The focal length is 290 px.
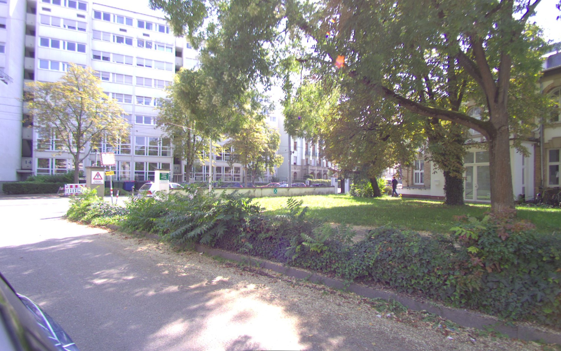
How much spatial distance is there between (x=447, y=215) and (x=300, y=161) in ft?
202

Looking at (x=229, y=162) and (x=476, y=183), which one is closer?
(x=476, y=183)

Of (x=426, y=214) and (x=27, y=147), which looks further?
(x=27, y=147)

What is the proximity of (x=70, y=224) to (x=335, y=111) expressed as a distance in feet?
37.5

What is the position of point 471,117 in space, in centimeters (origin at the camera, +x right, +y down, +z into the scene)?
(533, -151, 796)

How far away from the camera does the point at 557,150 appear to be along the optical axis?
1842cm

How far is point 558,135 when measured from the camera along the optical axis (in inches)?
657

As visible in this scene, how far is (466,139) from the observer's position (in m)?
12.1

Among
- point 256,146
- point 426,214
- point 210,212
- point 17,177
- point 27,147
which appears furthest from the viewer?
point 27,147

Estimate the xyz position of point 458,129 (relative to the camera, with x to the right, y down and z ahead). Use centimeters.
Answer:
(759, -181, 1214)

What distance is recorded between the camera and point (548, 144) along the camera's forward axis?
670 inches

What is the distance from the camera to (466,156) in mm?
12082

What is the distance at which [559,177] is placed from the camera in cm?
2046

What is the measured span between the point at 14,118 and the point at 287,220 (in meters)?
41.0

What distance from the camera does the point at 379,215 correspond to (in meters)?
9.90

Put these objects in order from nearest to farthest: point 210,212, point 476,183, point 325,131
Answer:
point 210,212 → point 325,131 → point 476,183

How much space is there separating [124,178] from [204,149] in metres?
12.6

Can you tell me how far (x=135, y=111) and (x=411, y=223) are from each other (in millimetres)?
43733

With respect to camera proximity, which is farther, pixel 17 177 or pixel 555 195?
pixel 17 177

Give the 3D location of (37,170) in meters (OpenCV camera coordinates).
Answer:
(-30.04, -0.51, 36.75)

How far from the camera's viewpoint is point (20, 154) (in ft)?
119

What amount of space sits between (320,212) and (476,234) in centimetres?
524

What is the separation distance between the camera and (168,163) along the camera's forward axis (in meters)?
44.5
